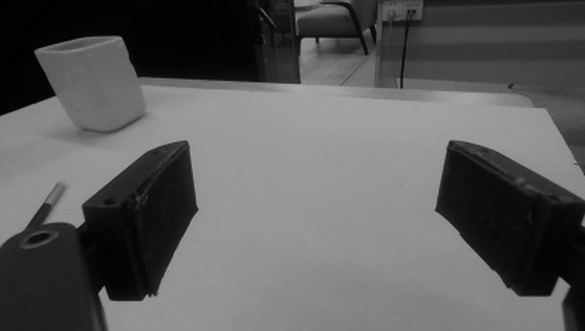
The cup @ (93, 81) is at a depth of 15.2 inches.
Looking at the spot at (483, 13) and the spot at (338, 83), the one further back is the spot at (338, 83).
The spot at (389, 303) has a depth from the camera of 6.9 inches.
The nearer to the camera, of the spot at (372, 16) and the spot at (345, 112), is the spot at (345, 112).
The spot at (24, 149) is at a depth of 16.0 inches.
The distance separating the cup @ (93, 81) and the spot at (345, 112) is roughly 12.7 inches.
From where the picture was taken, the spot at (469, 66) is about 55.3 inches away.
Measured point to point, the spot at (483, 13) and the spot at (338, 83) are 56.7 inches apart.
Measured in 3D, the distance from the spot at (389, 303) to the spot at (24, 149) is 18.9 inches.
